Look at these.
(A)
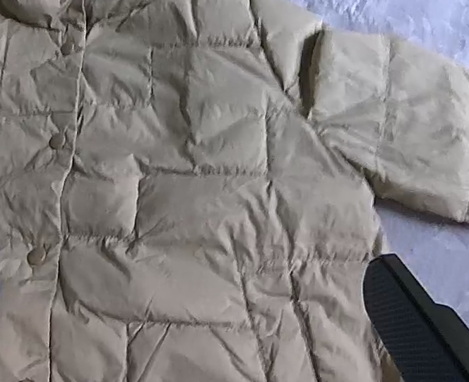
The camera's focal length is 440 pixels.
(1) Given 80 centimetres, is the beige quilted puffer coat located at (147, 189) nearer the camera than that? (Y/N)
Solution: Y
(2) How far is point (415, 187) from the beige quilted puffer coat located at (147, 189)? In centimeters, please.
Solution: 22.0 centimetres
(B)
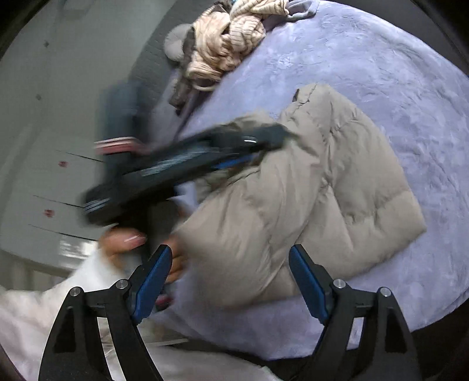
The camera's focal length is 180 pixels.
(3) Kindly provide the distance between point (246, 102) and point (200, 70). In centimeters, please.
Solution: 29.5 centimetres
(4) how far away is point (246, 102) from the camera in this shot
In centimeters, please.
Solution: 42.6 centimetres
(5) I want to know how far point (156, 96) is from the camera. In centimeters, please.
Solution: 147.7 centimetres
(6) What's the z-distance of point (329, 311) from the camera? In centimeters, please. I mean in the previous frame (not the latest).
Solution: 31.6 centimetres
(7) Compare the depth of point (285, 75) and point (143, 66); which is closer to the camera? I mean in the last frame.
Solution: point (285, 75)
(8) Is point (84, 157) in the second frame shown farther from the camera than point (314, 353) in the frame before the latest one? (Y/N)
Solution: Y
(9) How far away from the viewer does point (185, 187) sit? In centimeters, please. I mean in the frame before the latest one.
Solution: 33.5 centimetres
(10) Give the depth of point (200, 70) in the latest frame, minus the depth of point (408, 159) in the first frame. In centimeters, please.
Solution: 18.8 centimetres
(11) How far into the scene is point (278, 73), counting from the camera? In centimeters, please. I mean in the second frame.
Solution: 35.7 centimetres
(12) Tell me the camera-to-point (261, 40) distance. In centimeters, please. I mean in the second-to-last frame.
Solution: 38.3 centimetres
